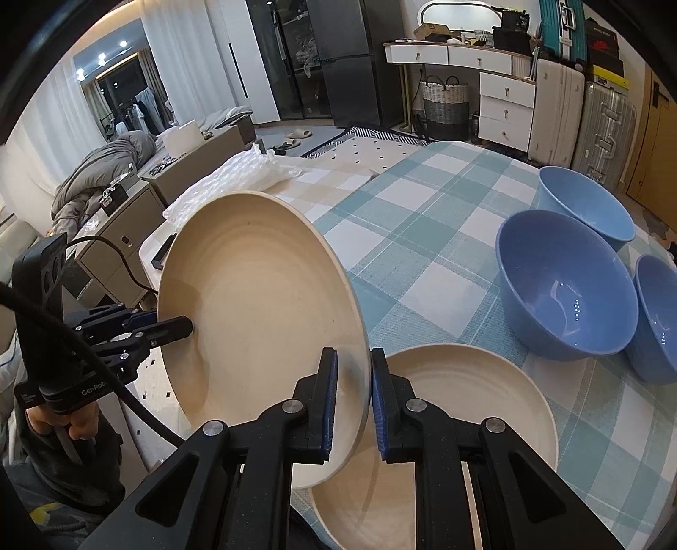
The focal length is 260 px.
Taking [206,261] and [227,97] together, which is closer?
[206,261]

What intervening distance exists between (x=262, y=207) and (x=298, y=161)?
0.78m

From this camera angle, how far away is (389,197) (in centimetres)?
41.8

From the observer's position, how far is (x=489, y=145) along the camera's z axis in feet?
4.91

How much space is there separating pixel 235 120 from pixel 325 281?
5.751 ft

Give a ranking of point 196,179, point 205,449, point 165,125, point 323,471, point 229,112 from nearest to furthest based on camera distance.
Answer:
point 205,449
point 323,471
point 196,179
point 229,112
point 165,125

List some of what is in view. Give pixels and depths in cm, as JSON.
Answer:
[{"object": "blue-checked table", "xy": [423, 237], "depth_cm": 34.8}]

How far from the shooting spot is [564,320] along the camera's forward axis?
224mm

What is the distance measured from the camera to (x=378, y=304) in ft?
0.97

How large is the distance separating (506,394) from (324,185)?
2.096 feet

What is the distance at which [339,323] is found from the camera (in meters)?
0.13

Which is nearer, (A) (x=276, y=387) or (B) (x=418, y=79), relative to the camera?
(A) (x=276, y=387)

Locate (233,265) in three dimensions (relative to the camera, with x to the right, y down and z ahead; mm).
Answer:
(-81, -19, 168)

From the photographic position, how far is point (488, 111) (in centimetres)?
124.3

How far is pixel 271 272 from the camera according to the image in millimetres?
158

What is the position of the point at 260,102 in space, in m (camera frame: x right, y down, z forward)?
(-1.107, -2.350, 2.434)

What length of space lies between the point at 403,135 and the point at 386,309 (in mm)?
1975

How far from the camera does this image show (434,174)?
452 mm
